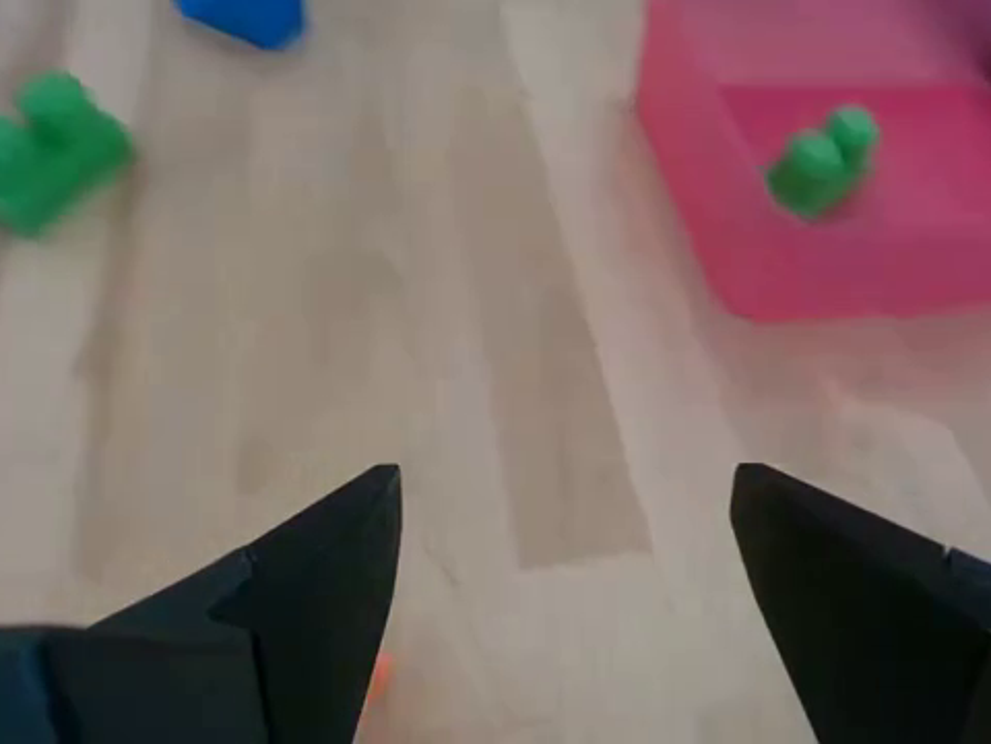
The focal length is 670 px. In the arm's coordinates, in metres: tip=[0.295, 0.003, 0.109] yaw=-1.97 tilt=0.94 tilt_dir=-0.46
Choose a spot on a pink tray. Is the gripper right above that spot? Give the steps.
Pink tray: pixel (969, 226)
Where the gripper would land: (505, 641)
Offset right in the image ≈ 0.163 m
Offset up in the image ≈ 0.133 m
Image right, in the arm's axes = (cos(yaw), sin(yaw)) = (cos(-1.97), sin(-1.97)) = (-0.389, -0.921)
Image up, in the arm's axes = (-sin(yaw), cos(yaw)) = (0.921, -0.389)
Move = offset right × image right + offset up × image up = 0.163 × (-0.389, -0.921) + 0.133 × (0.921, -0.389) = (0.059, -0.202) m
Goal = tip + move = (0.295, 0.003) + (0.059, -0.202) = (0.354, -0.199) m
Length of the move = √(0.059² + (-0.202)²) = 0.210 m
Lined up (within 0.02 m)? 0.210 ≥ 0.02, so no
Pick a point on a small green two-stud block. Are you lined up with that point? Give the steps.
Small green two-stud block: pixel (34, 162)
Where the gripper would land: (505, 641)
Offset right in the image ≈ -0.186 m
Offset up in the image ≈ 0.167 m
Image right, in the arm's axes = (cos(yaw), sin(yaw)) = (cos(-1.97), sin(-1.97)) = (-0.389, -0.921)
Image up, in the arm's axes = (-sin(yaw), cos(yaw)) = (0.921, -0.389)
Move = offset right × image right + offset up × image up = -0.186 × (-0.389, -0.921) + 0.167 × (0.921, -0.389) = (0.226, 0.106) m
Goal = tip + move = (0.295, 0.003) + (0.226, 0.106) = (0.521, 0.109) m
Length of the move = √(0.226² + 0.106²) = 0.250 m
Lined up (within 0.02 m)? 0.250 ≥ 0.02, so no
